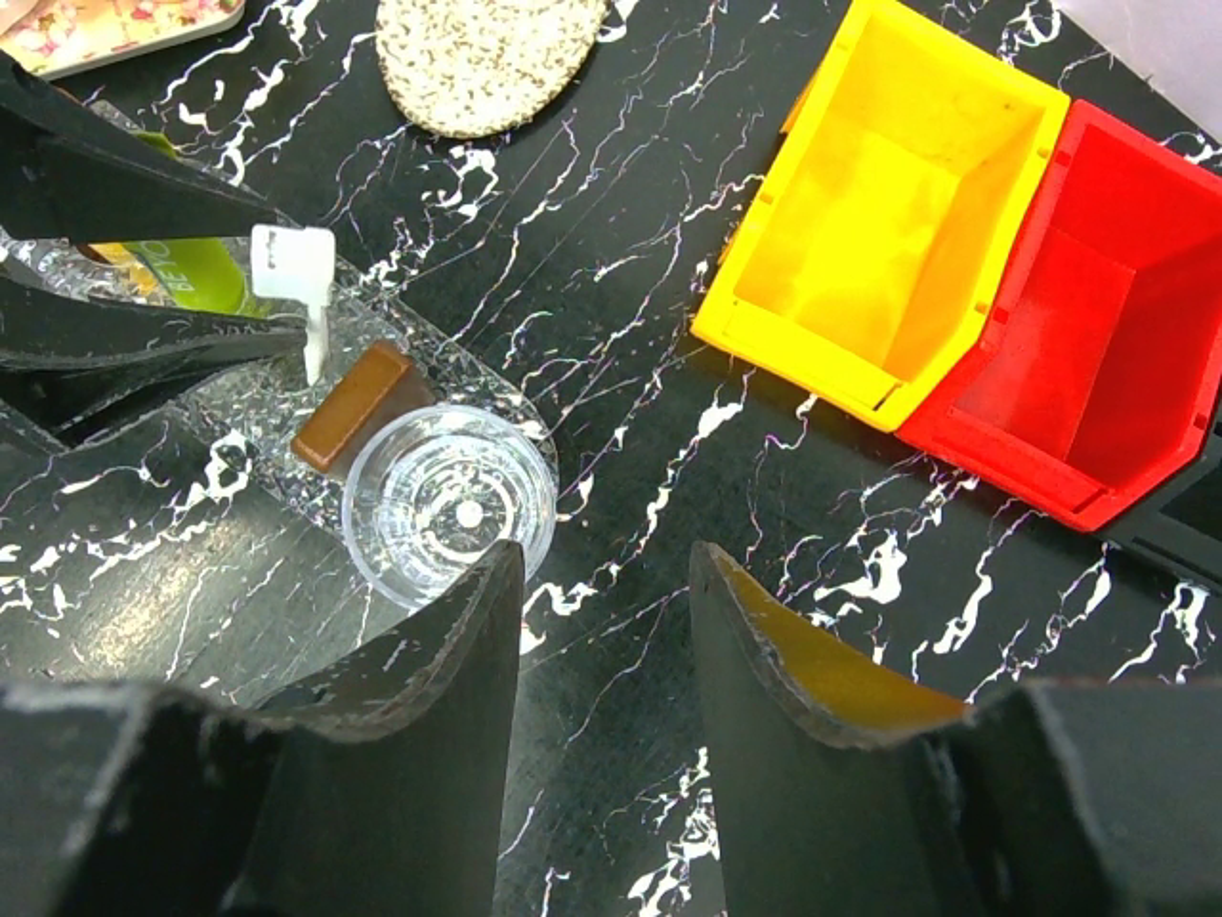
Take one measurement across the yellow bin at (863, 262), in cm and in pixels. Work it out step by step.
Physical span: about 18.3 cm
Edge pixels: (804, 384), (973, 48)
Span in pixels = sqrt((973 - 804)^2 + (384 - 48)^2) = 376 px
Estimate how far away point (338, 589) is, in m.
0.377
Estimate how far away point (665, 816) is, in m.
0.383
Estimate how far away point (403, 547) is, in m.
0.308
